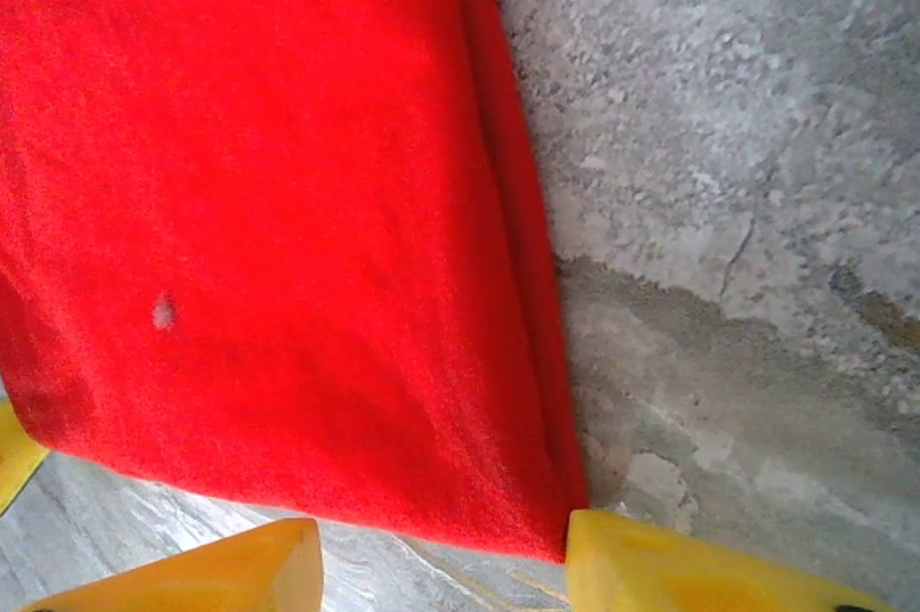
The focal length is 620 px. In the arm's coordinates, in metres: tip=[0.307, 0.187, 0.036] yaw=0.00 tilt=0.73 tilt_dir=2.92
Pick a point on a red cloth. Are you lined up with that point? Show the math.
Red cloth: at (228, 155)
Going straight down, the gripper lands at: (497, 503)
Error right in the image ≈ -0.065 m
Error up in the image ≈ 0.055 m
Image right, in the arm's axes = (cos(yaw), sin(yaw)) = (cos(0.00), sin(0.00)) = (1.000, 0.000)
Image up, in the arm's axes = (-sin(yaw), cos(yaw)) = (0.000, 1.000)
Move = error right · image right + error up · image up = -0.065 · (1.000, 0.000) + 0.055 · (0.000, 1.000) = (-0.065, 0.055) m
Target = tip + move = (0.307, 0.187) + (-0.065, 0.055) = (0.242, 0.242) m
Length of the move = √((-0.065)² + 0.055²) = 0.085 m
Lined up (within 0.02 m)? 0.085 ≥ 0.02, so no
